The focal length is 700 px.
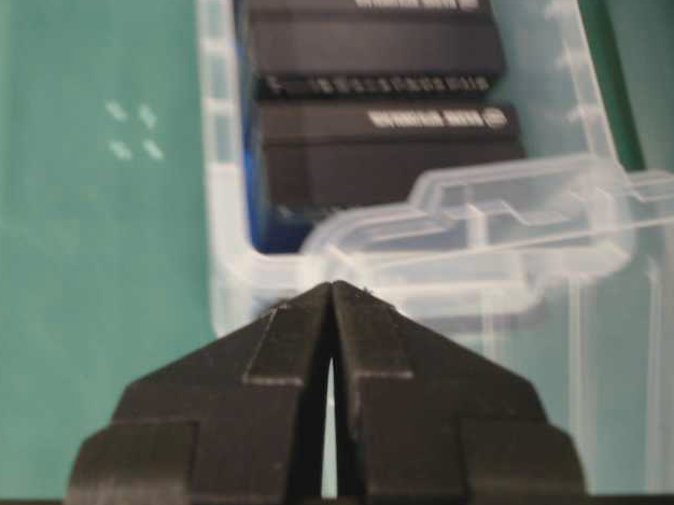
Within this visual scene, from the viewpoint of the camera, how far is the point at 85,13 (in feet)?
1.585

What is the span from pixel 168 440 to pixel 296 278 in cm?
20.9

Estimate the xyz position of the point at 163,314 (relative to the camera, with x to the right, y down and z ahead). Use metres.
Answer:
(-0.107, 0.039, 0.430)

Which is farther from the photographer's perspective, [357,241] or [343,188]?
[343,188]

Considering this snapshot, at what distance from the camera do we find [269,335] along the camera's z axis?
107 millimetres

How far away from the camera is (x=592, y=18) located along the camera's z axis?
0.547 m

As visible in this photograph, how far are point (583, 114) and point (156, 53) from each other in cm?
28.9

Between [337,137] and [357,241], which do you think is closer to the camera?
[357,241]

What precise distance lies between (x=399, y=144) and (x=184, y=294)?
6.65 inches

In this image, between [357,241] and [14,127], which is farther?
[14,127]

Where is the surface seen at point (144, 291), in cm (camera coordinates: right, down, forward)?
(-11.9, 2.4, 43.3)

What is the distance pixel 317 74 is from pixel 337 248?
0.417 feet

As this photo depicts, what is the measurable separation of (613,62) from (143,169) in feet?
1.176

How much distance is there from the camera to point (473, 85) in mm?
397

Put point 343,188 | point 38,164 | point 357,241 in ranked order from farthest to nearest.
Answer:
point 38,164 > point 343,188 > point 357,241

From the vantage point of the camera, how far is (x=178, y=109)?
0.475 meters

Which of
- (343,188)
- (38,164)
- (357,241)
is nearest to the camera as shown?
(357,241)

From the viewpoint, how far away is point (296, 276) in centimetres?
28.4

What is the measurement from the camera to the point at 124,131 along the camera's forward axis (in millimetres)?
463

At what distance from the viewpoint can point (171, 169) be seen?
46.1 centimetres

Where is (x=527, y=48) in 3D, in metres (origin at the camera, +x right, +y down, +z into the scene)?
(0.107, -0.115, 0.395)

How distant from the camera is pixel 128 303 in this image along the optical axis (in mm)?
428

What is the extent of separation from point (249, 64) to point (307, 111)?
0.144ft
